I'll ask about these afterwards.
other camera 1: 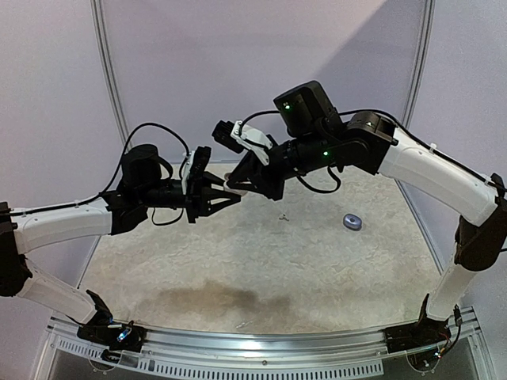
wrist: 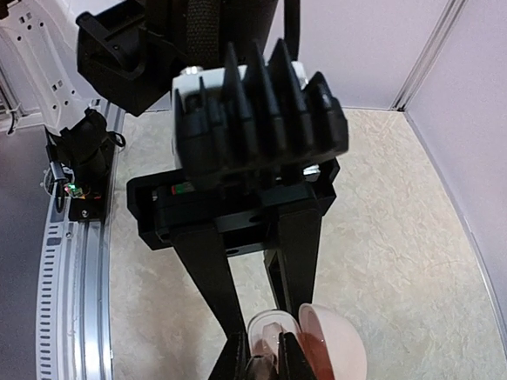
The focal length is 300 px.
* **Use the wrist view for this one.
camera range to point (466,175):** 56.7 cm.
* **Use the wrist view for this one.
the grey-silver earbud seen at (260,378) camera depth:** 8.2 cm.
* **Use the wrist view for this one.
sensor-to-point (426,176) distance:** 61.0 cm.
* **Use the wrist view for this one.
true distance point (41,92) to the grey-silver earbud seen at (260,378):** 40.1 cm.
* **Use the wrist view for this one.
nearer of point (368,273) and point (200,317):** Point (200,317).
